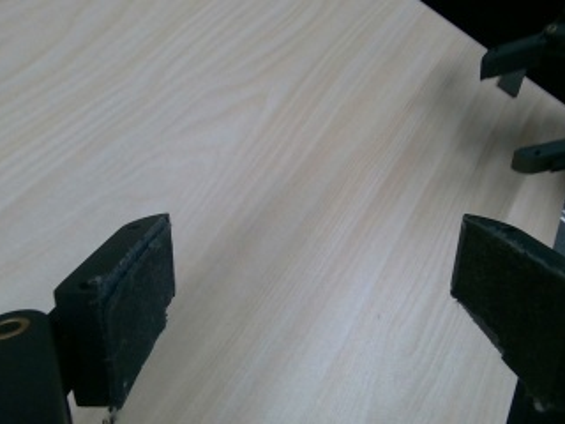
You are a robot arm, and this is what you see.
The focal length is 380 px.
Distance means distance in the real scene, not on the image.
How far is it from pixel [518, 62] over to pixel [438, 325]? 19.8 cm
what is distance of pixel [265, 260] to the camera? 22.0 cm
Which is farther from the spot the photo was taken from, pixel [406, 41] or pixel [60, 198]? pixel [406, 41]
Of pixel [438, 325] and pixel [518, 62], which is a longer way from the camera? pixel [518, 62]
